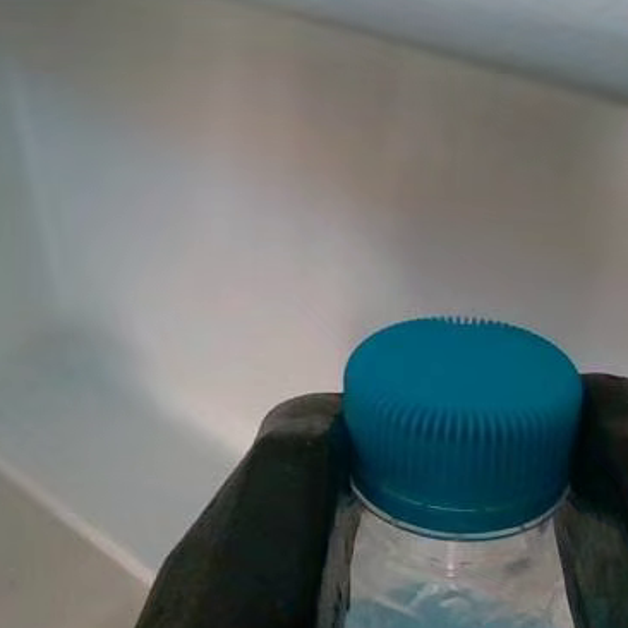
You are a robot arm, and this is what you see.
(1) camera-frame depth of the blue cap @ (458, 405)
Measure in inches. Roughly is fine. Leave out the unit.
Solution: 3
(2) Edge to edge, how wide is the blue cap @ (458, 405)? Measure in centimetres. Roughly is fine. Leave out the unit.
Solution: 3
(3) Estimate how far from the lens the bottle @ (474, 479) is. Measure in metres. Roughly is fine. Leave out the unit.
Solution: 0.08
